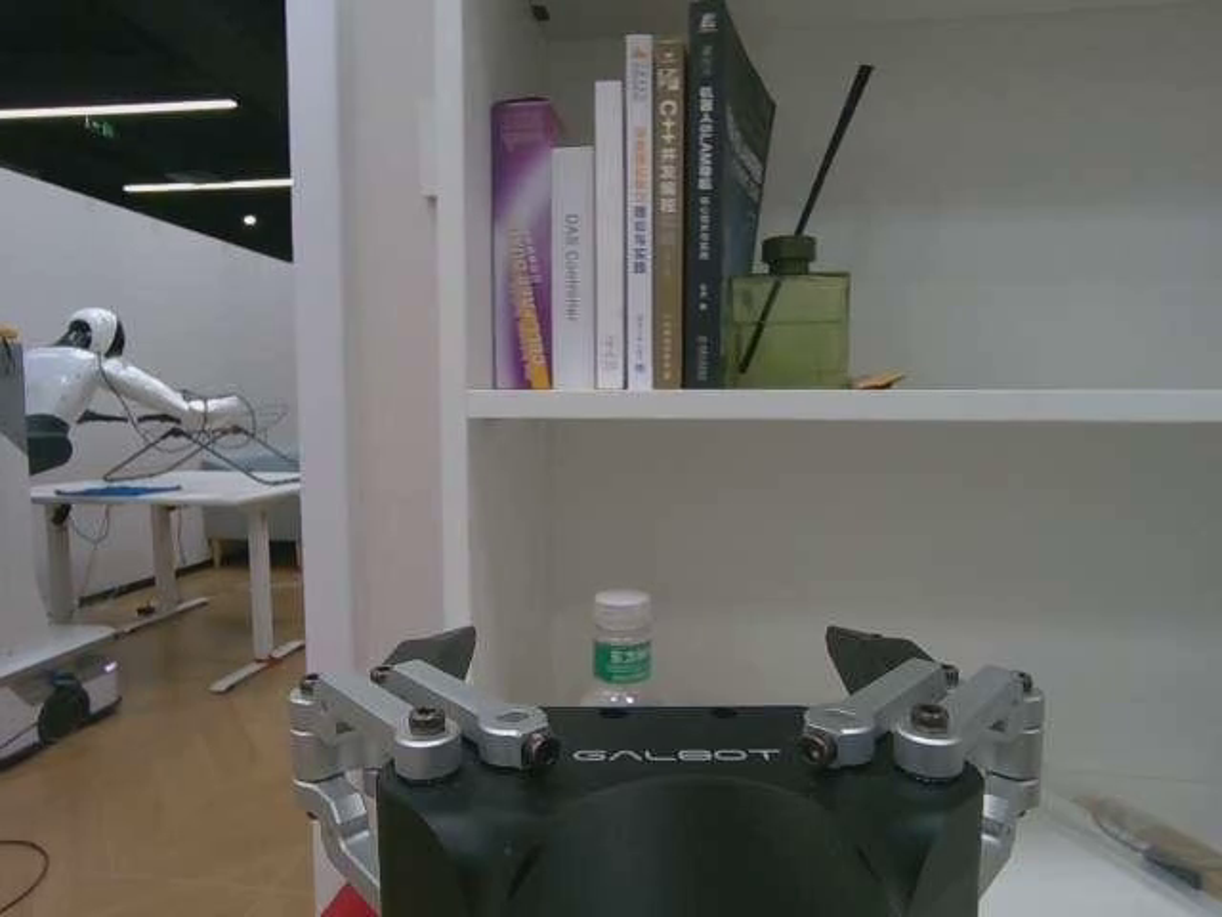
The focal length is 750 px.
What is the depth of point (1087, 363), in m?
0.66
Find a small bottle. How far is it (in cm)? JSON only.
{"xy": [621, 610], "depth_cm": 51.5}
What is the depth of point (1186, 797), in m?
0.65
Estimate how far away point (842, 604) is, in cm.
70.3
